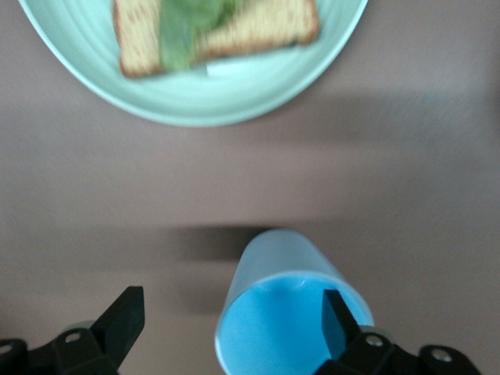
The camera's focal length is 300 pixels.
I need to point straight at the sky-blue cup at 268,333. How much left/right, how much up/down?
1. right by 20 millimeters, up by 27 millimeters
2. right by 20 millimeters, down by 27 millimeters
2
how far is the sky-blue cup at 268,333 in front of gripper along the direction its pointing
17 millimeters
